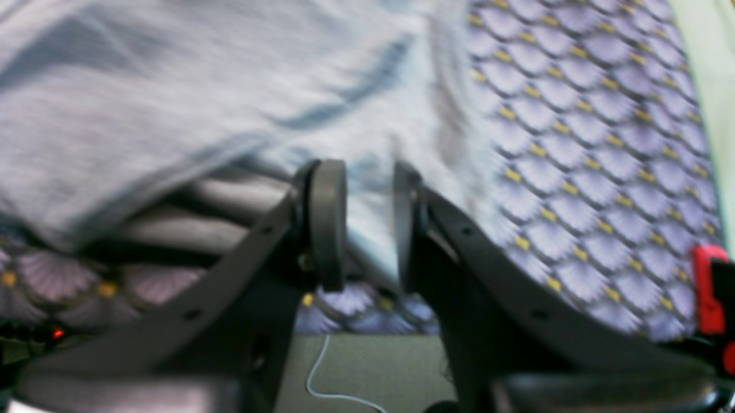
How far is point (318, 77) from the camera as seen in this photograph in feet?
0.54

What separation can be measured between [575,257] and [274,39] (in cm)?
20.5

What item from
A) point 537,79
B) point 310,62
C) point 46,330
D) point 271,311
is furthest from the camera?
point 537,79

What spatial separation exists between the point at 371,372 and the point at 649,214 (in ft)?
2.59

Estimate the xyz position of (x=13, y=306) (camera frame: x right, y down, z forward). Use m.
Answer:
(-0.135, 0.038, 0.117)

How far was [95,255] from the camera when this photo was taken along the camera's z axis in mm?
128

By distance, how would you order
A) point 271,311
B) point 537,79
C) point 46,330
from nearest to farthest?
point 271,311 < point 46,330 < point 537,79

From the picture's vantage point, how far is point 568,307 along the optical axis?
0.194ft

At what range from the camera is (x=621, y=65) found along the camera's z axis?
0.23 metres

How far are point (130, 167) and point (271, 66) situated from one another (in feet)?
0.26

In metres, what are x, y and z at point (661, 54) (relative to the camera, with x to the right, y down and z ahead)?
(0.224, -0.117, 0.237)

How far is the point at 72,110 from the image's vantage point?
13.4cm

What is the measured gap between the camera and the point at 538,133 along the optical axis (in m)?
0.20

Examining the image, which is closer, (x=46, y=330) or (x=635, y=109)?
(x=46, y=330)

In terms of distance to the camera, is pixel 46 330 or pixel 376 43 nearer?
pixel 46 330

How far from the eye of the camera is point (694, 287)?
8.02 inches

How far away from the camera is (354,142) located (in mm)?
162

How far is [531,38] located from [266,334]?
9.56 inches

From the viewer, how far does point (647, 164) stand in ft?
0.70

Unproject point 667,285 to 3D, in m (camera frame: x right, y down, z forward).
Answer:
(0.191, 0.050, 0.198)

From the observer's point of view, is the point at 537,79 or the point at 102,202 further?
the point at 537,79

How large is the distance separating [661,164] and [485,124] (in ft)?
0.45

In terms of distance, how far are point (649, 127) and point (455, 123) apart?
15.4 cm
